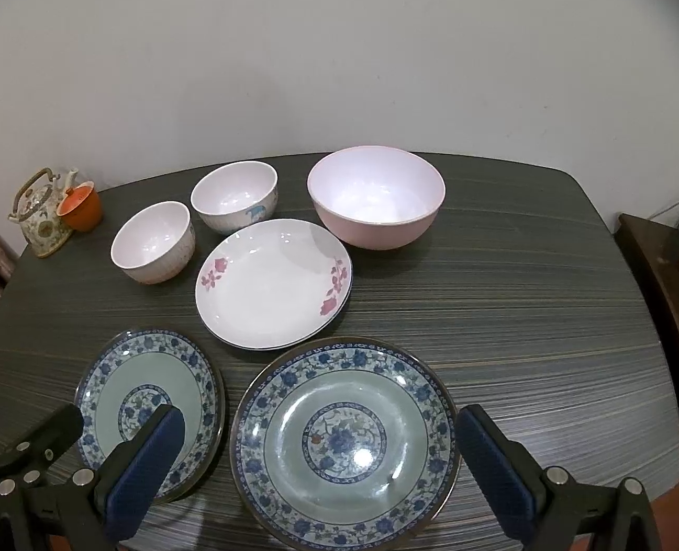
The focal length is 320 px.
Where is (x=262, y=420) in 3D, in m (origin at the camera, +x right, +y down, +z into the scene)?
(-0.066, 0.123, 0.251)

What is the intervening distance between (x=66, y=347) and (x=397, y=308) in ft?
1.391

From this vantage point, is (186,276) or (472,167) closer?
(186,276)

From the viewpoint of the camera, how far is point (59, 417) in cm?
9.1

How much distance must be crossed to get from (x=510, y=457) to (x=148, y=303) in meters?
0.394

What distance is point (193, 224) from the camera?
0.425 meters

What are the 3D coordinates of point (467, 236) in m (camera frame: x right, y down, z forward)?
(0.163, -0.053, 0.391)

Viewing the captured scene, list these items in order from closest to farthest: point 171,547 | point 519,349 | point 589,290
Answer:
point 171,547, point 519,349, point 589,290

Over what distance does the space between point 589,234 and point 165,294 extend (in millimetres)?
623

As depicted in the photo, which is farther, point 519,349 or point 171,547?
point 519,349

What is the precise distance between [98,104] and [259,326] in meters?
0.500

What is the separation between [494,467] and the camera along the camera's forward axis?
75 millimetres

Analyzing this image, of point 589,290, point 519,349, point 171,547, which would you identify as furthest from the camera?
point 589,290

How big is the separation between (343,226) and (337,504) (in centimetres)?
24.8

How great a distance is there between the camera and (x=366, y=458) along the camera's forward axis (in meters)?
0.235

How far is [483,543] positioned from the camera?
18.3 centimetres

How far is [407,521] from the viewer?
0.626 ft

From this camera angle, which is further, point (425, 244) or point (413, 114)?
point (413, 114)

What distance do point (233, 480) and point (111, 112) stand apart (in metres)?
0.589

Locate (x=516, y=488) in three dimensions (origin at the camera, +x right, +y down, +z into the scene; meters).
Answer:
(0.047, 0.053, 0.061)

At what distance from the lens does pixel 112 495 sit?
0.167ft

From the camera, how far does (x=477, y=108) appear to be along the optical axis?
44.0 centimetres

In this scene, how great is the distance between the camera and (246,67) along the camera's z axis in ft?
1.299
